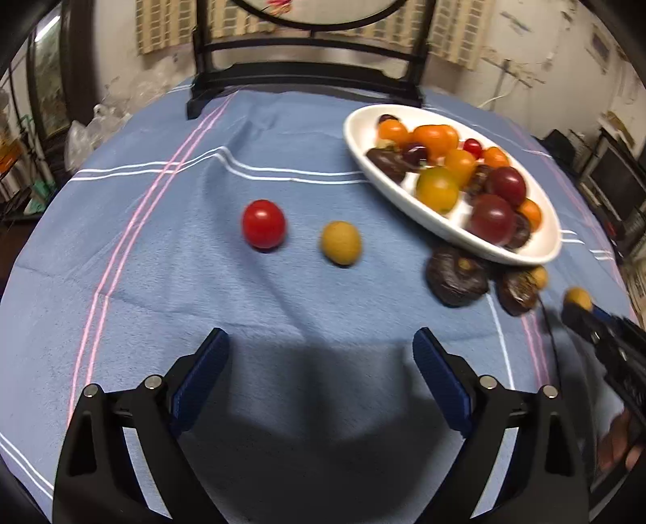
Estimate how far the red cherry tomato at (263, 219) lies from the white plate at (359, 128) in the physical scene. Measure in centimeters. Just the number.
15.7
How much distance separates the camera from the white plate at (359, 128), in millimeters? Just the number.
222
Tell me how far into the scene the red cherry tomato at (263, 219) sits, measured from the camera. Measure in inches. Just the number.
5.5
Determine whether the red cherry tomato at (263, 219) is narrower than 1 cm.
no
